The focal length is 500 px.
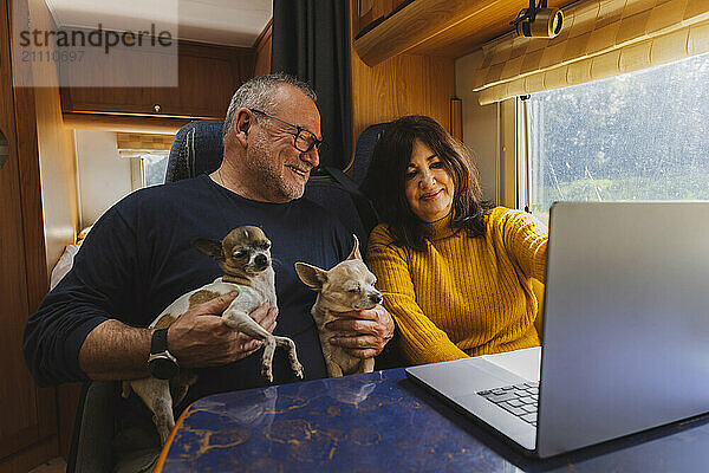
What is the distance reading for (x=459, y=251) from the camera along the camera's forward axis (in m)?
1.39

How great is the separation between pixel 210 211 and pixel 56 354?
16.2 inches

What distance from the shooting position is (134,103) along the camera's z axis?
3.28 metres

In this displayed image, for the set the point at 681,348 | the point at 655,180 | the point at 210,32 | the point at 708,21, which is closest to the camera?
the point at 681,348

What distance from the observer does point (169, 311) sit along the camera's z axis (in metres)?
1.02

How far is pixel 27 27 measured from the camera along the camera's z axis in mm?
2396

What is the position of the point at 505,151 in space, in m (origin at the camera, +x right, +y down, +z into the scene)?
(0.54, -0.31, 1.80)

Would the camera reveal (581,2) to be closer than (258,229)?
No

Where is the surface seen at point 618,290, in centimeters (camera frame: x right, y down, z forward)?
(27, 5, 51)

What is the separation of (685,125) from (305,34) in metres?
1.37

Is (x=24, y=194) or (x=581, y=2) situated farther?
(x=24, y=194)

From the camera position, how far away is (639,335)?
54cm

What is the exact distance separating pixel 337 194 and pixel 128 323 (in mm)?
691

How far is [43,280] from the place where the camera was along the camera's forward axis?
2.30m

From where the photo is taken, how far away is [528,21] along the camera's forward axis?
1.14m

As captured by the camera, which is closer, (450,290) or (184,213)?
(184,213)

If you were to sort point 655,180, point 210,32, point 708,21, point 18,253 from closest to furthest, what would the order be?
point 708,21
point 655,180
point 18,253
point 210,32

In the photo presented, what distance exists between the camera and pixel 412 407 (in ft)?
2.23

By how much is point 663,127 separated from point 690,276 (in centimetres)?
94

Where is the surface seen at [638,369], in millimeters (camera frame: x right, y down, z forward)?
(314, 147, 551)

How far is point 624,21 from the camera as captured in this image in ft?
4.13

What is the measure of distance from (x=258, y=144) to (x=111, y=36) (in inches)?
107

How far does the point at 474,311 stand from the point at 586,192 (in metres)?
0.56
